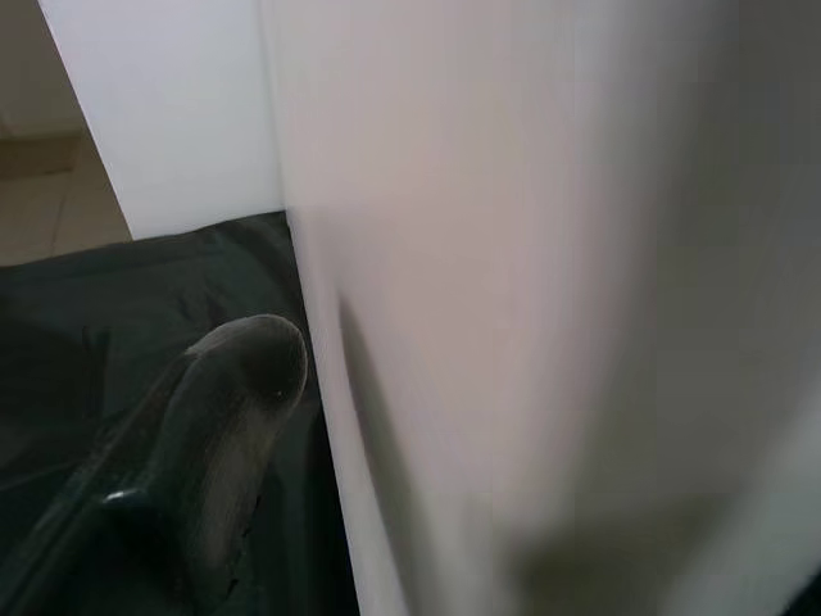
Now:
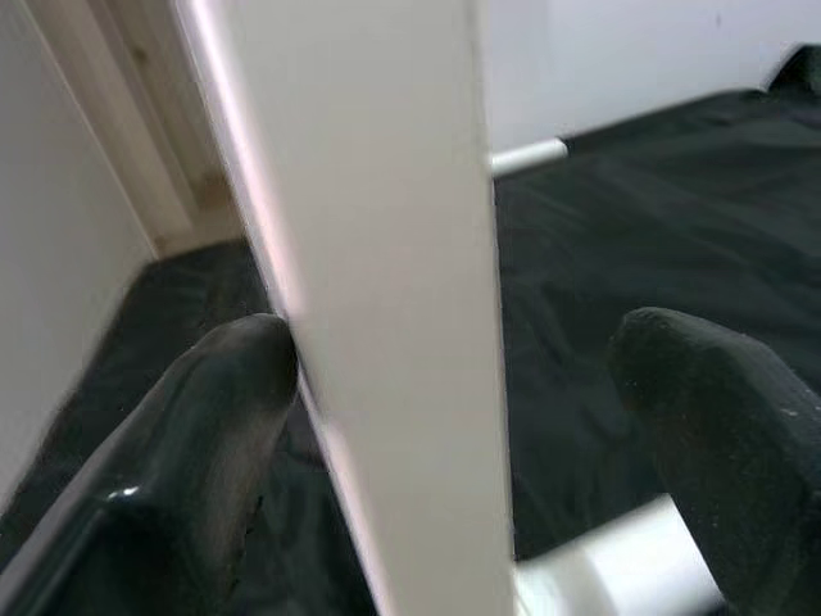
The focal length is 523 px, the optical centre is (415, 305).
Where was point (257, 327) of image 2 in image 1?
on the gripper
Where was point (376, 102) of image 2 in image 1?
moved
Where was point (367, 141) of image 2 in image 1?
moved
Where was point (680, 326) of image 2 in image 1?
on the gripper
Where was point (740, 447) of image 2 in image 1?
on the gripper
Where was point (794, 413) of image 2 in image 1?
on the gripper
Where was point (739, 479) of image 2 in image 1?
on the gripper
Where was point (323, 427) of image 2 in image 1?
moved
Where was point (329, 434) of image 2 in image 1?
moved
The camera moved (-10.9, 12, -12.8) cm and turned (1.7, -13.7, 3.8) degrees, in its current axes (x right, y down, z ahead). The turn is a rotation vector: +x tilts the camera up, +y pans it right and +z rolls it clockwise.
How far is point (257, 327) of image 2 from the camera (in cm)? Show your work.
In image 1: it moves with the camera, so can't triangulate
Depth ≈ 8.4 cm
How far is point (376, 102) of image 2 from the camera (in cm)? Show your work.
In image 1: it moved, so can't triangulate
Depth ≈ 6.8 cm
